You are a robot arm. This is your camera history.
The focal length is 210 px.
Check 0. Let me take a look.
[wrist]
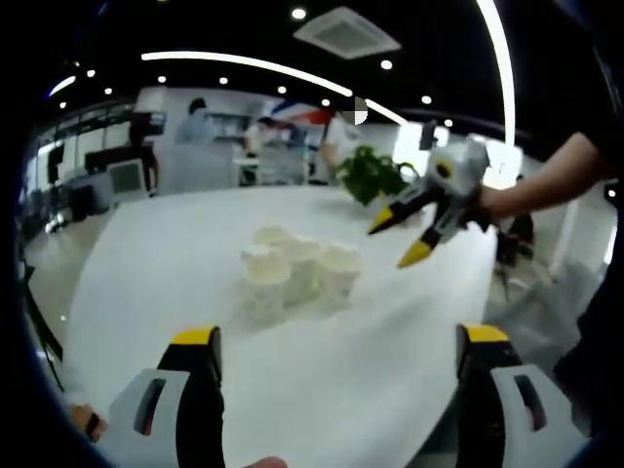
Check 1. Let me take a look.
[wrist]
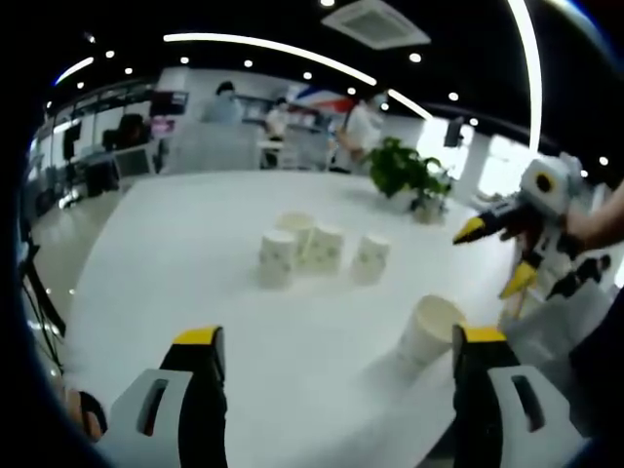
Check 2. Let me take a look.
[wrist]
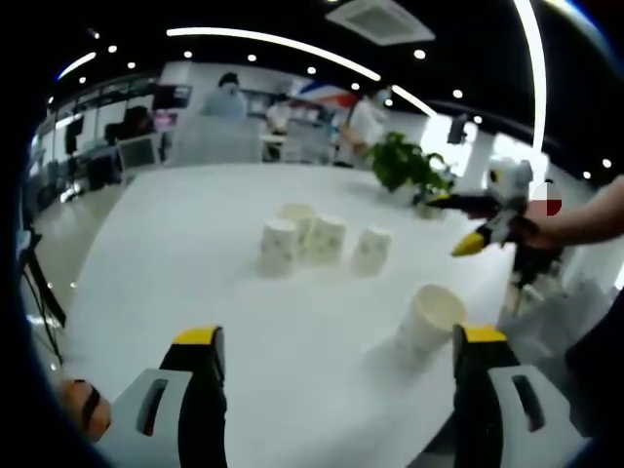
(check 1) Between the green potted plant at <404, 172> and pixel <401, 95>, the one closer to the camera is the green potted plant at <404, 172>.
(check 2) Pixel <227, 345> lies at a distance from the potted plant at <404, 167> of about 30.8 in.
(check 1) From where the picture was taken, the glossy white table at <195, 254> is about 13.4 in away.
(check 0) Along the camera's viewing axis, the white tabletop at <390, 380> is 8.6 in out.
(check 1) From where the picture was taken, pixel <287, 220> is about 14.3 in away.
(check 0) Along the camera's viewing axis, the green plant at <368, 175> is 30.8 in out.
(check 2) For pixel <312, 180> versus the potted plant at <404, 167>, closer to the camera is the potted plant at <404, 167>.
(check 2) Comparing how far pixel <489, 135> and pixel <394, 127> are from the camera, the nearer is pixel <489, 135>.
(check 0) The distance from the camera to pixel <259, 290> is 9.6 in.
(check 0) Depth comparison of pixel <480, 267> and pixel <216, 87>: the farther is pixel <216, 87>.
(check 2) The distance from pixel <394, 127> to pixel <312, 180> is 221.7 in.
